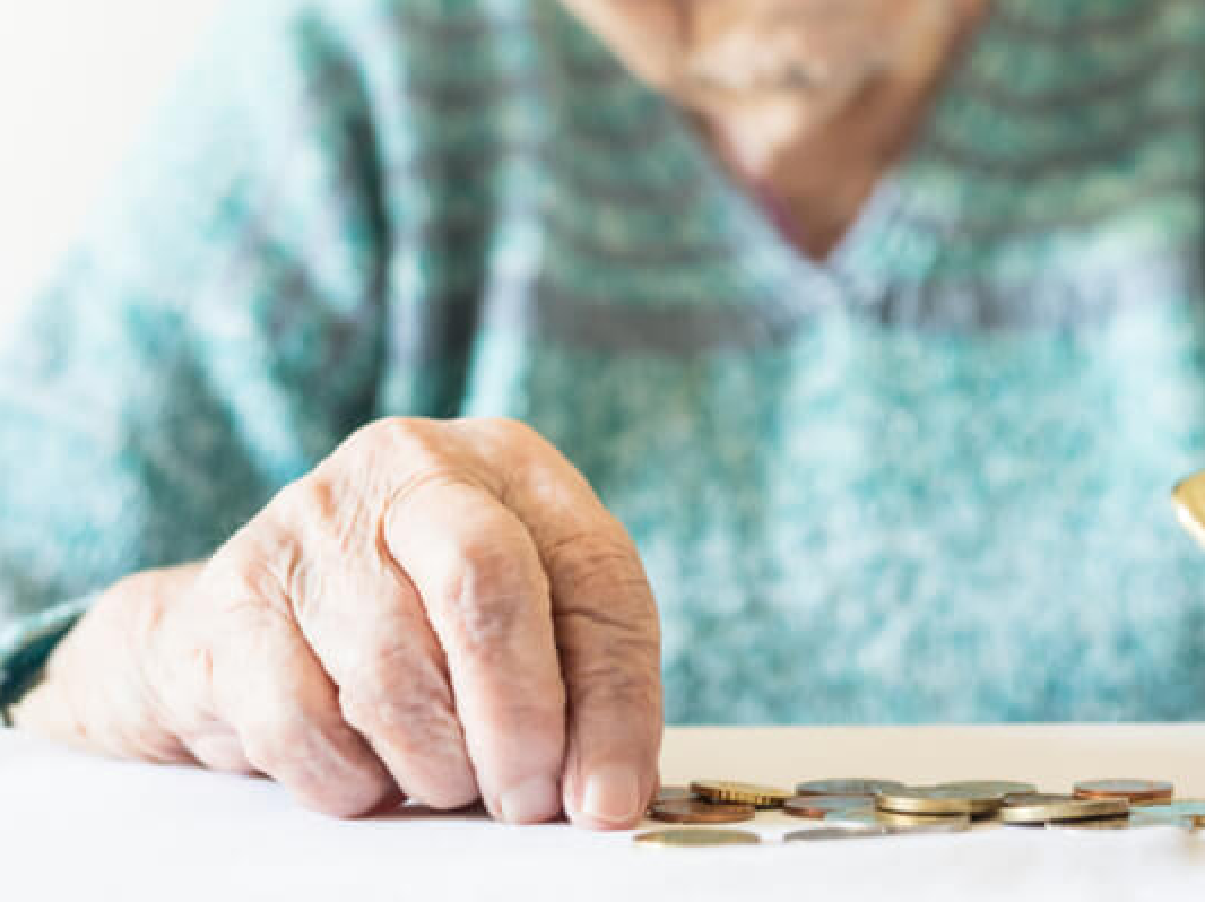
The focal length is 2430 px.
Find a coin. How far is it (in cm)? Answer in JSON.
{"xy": [898, 821], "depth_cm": 43.2}
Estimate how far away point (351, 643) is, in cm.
43.7
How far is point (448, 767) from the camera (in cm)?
43.9
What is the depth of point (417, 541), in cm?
43.9
